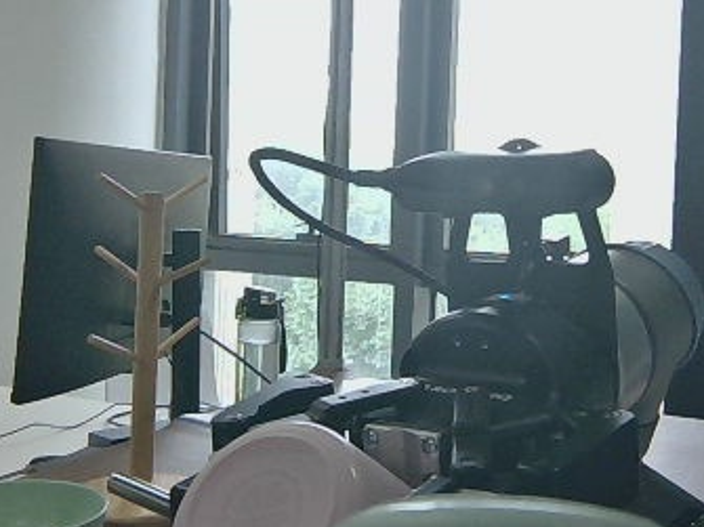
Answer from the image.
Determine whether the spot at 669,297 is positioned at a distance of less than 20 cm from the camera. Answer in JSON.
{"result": false}
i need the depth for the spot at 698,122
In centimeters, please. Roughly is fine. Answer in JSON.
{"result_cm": 236}
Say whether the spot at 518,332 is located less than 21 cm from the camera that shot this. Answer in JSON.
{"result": false}
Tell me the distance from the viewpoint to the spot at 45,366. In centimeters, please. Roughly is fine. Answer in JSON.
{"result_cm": 123}
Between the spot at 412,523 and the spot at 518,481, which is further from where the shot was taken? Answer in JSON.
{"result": "spot at 518,481"}
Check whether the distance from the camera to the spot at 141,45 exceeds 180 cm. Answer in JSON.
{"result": true}
